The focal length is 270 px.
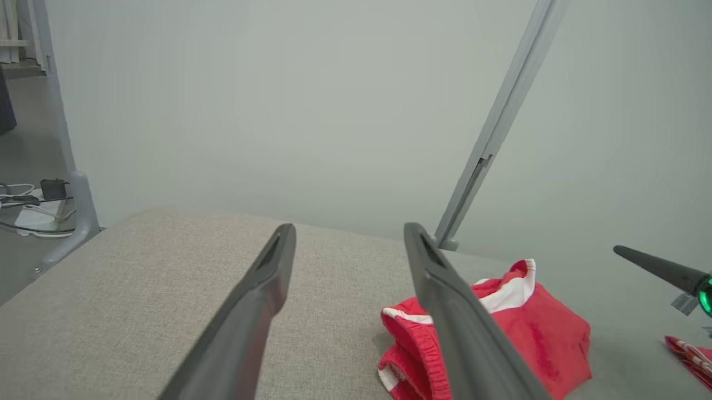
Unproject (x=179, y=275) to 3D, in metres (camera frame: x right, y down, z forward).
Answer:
(-0.198, 0.092, 0.308)

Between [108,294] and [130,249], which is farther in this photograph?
[130,249]

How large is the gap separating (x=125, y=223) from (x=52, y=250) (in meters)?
0.560

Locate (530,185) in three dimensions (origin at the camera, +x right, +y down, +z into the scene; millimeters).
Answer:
(482, -24, 740)

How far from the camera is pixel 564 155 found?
0.696m

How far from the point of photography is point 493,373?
0.175 ft

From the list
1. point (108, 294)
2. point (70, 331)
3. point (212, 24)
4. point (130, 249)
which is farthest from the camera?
point (212, 24)

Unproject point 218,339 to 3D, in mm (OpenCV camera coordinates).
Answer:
(-30, 33, 61)

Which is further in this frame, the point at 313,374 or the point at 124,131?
the point at 124,131

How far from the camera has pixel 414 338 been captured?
0.218m

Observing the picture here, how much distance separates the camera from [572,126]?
0.662m

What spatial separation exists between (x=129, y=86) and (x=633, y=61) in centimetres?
112.5

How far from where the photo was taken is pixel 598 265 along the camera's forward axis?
0.871 meters

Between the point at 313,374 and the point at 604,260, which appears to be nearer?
the point at 313,374

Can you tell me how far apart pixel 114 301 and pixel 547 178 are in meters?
0.903

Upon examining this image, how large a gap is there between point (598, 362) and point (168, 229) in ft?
1.924

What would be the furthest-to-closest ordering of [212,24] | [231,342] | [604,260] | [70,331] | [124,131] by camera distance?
[604,260]
[124,131]
[212,24]
[70,331]
[231,342]

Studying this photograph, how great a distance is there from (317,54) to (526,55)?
463 millimetres

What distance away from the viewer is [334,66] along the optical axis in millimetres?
580

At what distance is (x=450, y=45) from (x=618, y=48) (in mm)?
383

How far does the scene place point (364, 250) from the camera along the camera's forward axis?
17.09 inches

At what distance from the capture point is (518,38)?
1.889ft

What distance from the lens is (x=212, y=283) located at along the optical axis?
30.6 centimetres
